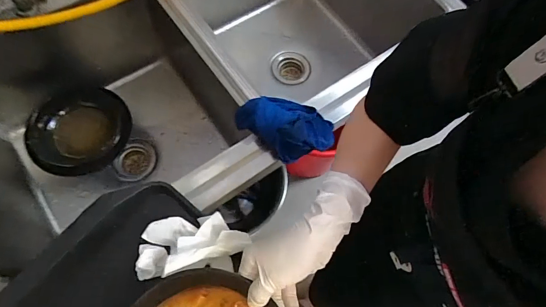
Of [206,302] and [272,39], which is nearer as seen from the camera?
[206,302]

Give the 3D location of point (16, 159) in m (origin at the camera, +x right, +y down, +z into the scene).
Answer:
(-0.607, 0.014, 0.823)

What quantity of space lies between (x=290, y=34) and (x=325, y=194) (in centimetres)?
80.6

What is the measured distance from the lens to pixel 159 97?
3.283ft

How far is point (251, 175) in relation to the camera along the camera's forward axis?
0.585 meters

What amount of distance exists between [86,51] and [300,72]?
58.6cm

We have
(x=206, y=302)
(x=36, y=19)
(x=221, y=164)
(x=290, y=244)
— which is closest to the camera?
(x=290, y=244)

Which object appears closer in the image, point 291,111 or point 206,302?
point 206,302

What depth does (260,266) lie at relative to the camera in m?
0.345

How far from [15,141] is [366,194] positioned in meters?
0.863

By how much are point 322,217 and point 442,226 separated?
12.2cm

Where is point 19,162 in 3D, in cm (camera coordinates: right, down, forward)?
(-60.3, 2.0, 82.6)

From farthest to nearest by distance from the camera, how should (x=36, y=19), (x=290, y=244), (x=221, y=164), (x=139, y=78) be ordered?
(x=139, y=78) → (x=36, y=19) → (x=221, y=164) → (x=290, y=244)

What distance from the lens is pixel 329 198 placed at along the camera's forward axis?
0.359m

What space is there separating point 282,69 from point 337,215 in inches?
29.65

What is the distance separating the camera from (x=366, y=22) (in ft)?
3.705

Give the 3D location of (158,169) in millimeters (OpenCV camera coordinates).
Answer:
(-288, 41, 873)

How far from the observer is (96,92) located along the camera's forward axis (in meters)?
0.836

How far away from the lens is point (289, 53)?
1.018 meters

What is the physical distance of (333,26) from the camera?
3.591 ft

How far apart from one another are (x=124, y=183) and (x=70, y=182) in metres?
0.116

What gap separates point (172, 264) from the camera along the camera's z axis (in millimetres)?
373

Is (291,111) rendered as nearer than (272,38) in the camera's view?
Yes
